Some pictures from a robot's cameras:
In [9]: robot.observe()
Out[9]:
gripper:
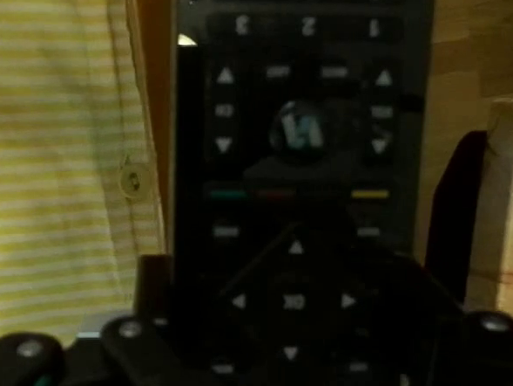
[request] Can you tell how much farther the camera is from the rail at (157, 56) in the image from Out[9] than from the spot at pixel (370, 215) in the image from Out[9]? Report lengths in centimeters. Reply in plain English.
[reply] Around 4.2 cm, I think.
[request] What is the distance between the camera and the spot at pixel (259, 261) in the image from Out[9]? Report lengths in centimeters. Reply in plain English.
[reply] That's 15.3 cm.
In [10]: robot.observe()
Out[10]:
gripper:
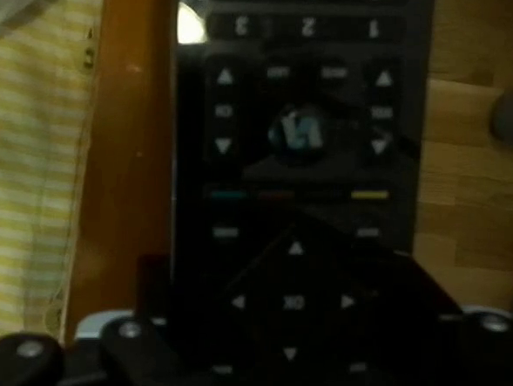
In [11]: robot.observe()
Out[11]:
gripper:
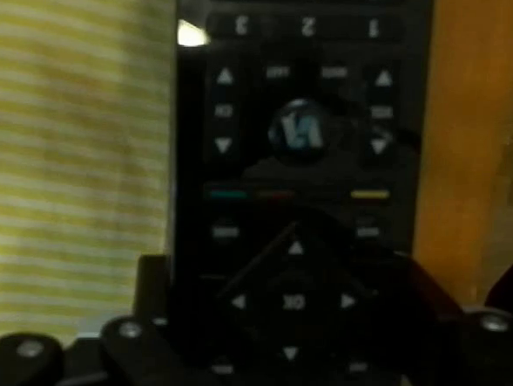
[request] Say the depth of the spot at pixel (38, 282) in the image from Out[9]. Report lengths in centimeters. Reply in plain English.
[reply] I'd estimate 29.5 cm.
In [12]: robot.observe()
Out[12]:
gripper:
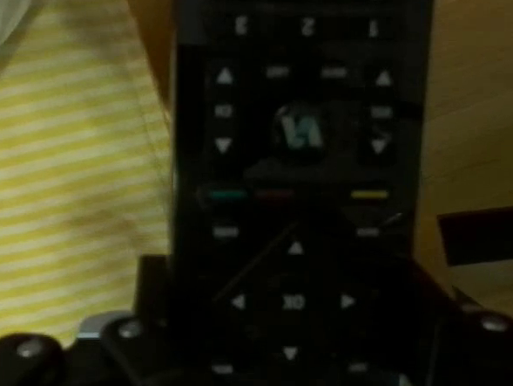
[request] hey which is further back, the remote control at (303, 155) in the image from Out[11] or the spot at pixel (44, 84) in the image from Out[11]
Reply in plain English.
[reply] The spot at pixel (44, 84) in the image from Out[11] is further.
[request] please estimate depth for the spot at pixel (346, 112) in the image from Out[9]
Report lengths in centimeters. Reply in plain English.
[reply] About 15.4 cm from the camera.
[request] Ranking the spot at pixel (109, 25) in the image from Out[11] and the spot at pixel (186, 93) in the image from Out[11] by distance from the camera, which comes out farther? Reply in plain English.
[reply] The spot at pixel (109, 25) in the image from Out[11], I'd say.
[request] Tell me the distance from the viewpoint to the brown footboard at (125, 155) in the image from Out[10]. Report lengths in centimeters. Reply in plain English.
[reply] Somewhere near 17.3 cm.
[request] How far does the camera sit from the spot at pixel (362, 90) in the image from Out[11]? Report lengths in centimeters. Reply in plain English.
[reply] Approximately 14.6 cm.
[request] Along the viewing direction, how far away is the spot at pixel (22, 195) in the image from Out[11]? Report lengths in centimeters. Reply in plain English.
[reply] 24.8 cm from the camera.
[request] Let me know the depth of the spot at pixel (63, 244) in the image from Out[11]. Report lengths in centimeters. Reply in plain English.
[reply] Estimated at 25.7 cm.
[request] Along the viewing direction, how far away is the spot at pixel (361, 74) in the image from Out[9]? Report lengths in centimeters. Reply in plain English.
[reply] Roughly 15.3 cm from the viewpoint.
